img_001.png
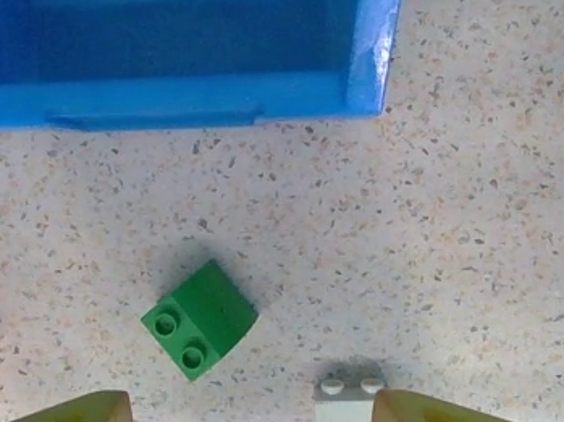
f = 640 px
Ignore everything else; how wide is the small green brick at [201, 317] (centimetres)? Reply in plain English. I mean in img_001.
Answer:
My estimate is 3.9 centimeters.
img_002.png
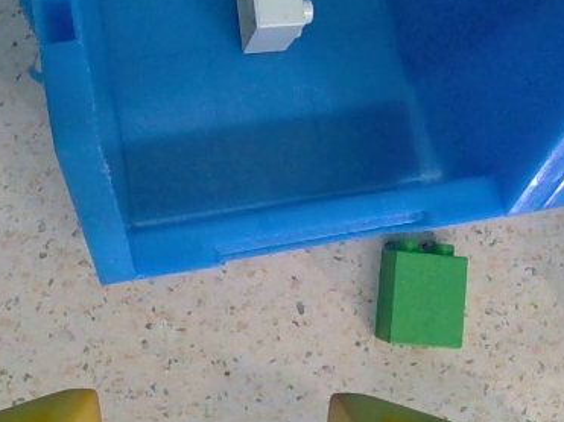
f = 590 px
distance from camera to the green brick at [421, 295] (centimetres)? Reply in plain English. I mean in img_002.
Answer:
It's about 24.2 centimeters away.
